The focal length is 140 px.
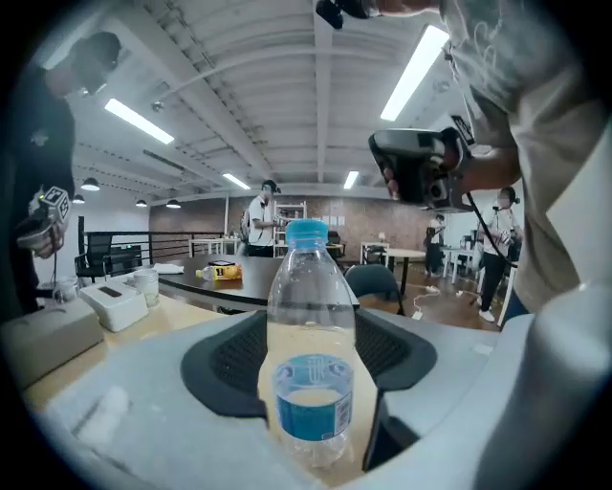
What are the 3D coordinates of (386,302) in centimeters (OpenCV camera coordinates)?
(127.0, 96.1, 203.5)

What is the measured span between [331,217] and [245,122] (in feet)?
12.241

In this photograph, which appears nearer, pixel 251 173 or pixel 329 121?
pixel 329 121

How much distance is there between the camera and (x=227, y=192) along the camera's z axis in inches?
179.30

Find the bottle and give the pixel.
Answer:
[312,364]

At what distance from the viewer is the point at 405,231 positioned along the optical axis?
16.019 feet

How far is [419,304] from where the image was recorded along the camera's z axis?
1889 mm

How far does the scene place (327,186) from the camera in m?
4.695

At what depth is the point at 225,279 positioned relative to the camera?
62.4 cm

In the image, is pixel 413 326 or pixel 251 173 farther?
pixel 251 173

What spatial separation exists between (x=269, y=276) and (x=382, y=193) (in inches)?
204.12

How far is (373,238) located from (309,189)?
112.84 inches

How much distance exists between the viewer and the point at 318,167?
343.7cm

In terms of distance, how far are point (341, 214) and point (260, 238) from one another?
3.711m

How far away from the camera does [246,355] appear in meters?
0.060

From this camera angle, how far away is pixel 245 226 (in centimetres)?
184.4

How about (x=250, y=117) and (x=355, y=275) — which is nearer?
(x=355, y=275)

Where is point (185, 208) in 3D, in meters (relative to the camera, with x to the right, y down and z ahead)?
(-4.806, -1.364, 4.609)
